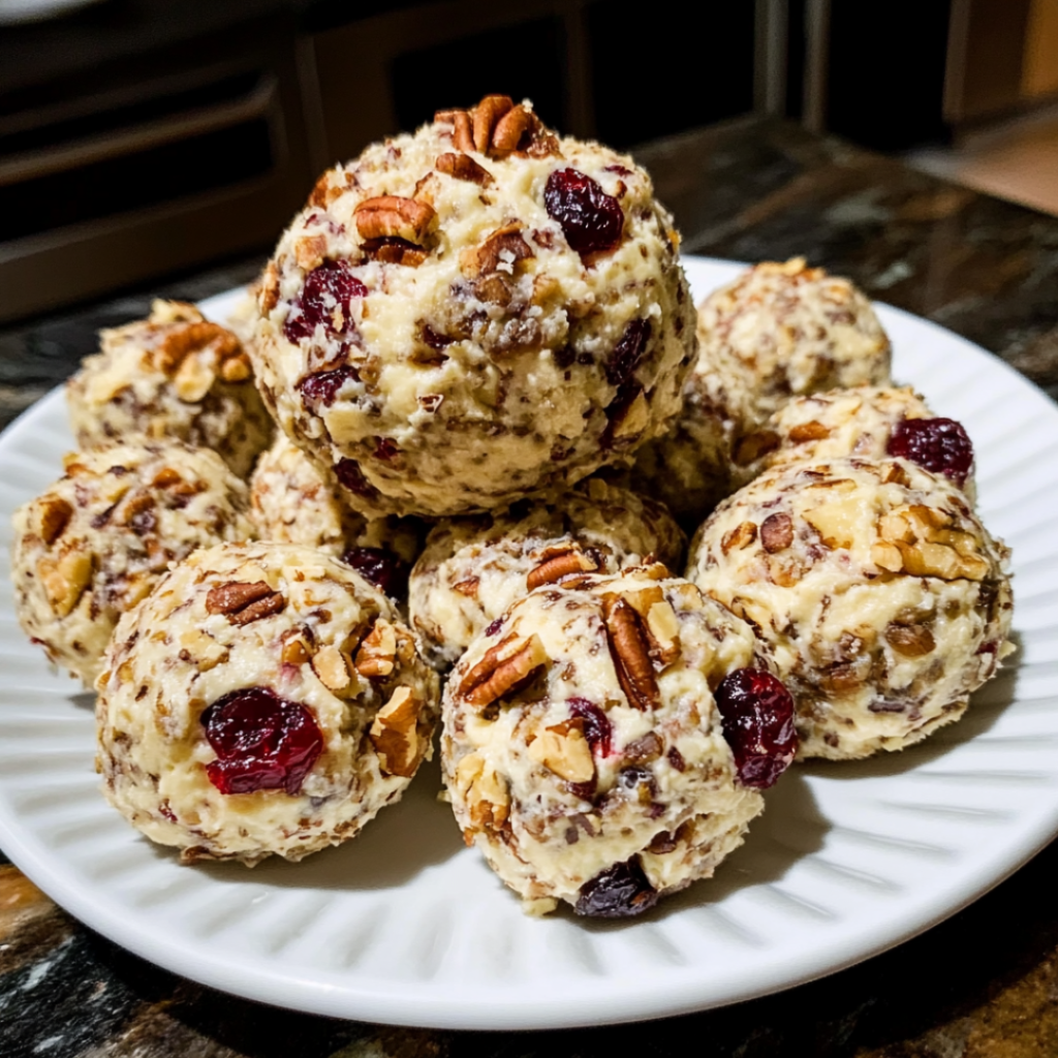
Operator: Can u tell how long the dried cranberry at pixel (x=757, y=724) is
[metres] Tell me briefly.
Robot: I'd guess 0.016 m.
Operator: How wide do my fingers need to spread to hold the red dried cranberry at pixel (x=260, y=742)? [metres] Tell me briefly.
Robot: Close to 0.016 m.
Operator: With the gripper opened to 0.28 m, will the stack of cheese balls at pixel (x=503, y=532) fit between the fingers?
Robot: yes
Operator: Can you tell whether the cheese ball at pixel (x=475, y=315) is broader than 0.04 m?
Robot: yes
Operator: I'd like to know the distance between the pecan half at pixel (x=630, y=654) and the red dried cranberry at pixel (x=260, y=742). [metres] Tell me briefly.
Robot: Approximately 0.053 m.
Operator: Find the true width of the dried cranberry at pixel (x=757, y=724). [metres] Tell me briefly.
Robot: 0.010 m
